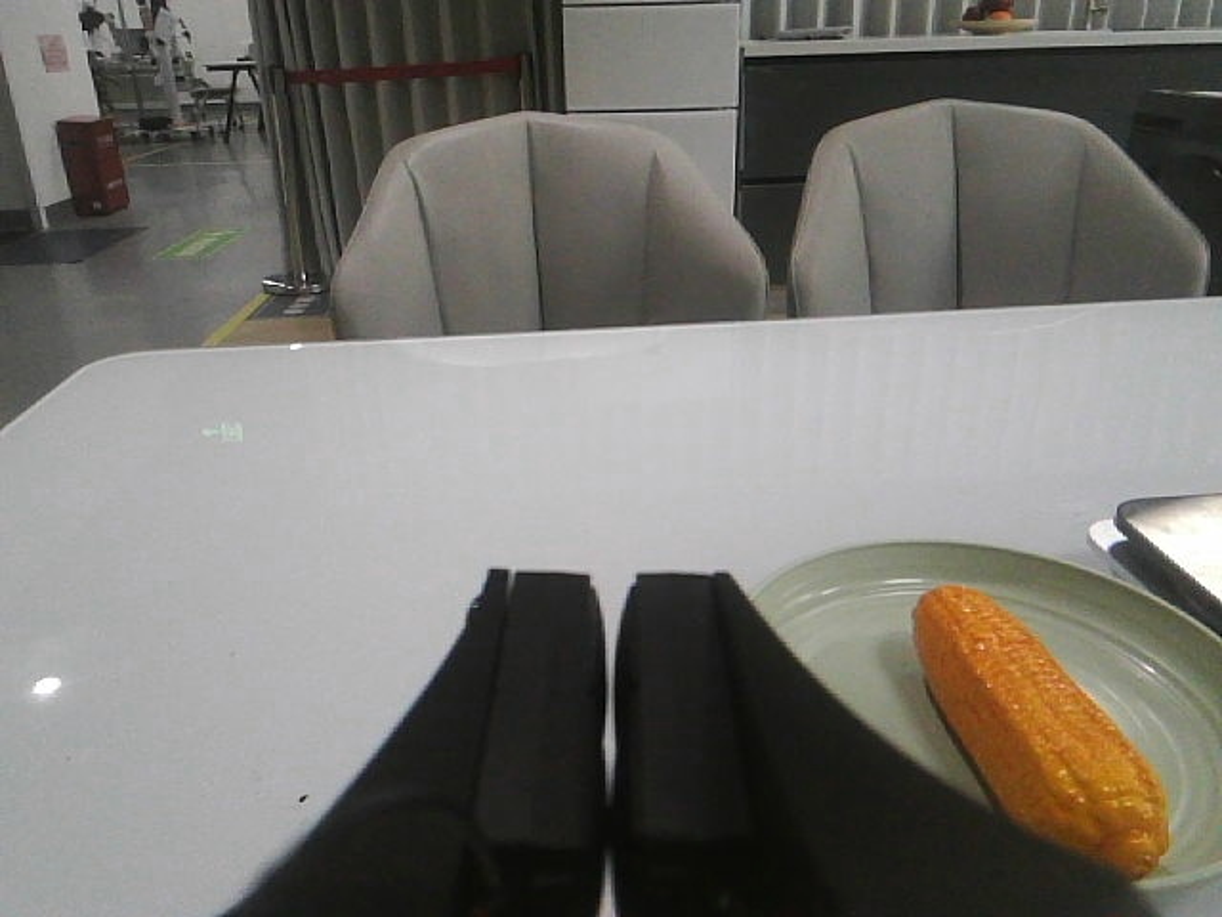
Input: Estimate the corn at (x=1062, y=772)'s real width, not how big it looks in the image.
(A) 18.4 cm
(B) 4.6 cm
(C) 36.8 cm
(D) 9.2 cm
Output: (B) 4.6 cm
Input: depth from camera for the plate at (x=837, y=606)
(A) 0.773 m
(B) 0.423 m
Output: (B) 0.423 m
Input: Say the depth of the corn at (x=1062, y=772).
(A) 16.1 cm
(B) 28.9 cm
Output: (B) 28.9 cm
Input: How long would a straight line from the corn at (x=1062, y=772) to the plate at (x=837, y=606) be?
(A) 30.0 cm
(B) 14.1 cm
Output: (B) 14.1 cm
